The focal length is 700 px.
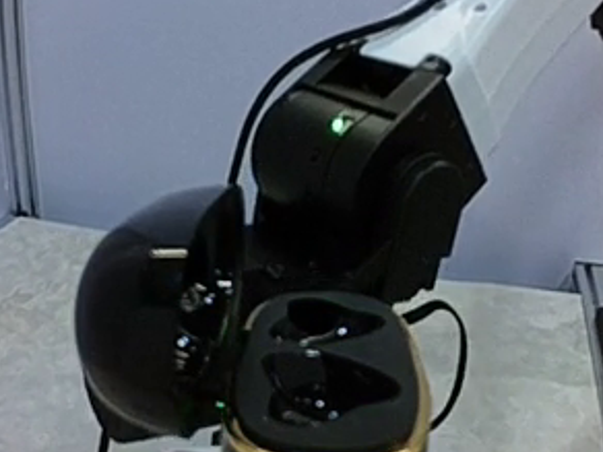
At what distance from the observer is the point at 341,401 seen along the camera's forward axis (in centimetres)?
7.8

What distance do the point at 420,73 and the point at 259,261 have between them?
0.09 metres

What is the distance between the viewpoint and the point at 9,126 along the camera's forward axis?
0.90 m

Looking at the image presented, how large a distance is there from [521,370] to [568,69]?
329mm

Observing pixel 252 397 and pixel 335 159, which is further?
pixel 335 159

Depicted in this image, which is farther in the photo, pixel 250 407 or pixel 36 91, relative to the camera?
pixel 36 91

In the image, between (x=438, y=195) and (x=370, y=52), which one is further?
(x=370, y=52)

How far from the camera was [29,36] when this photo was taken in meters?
0.86

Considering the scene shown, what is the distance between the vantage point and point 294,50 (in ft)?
2.54

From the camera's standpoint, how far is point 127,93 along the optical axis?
2.800ft

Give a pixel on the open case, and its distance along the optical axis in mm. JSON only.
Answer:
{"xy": [325, 438], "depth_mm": 72}

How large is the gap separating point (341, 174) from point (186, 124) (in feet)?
2.07

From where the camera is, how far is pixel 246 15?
77.4 centimetres

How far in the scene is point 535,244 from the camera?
79.3 cm

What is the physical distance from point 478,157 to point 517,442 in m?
0.32

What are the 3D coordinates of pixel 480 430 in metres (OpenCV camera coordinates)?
(0.138, 0.162, 0.526)

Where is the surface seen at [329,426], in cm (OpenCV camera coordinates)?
(0.3, 2.2, 7.4)

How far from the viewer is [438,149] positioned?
25.9 cm
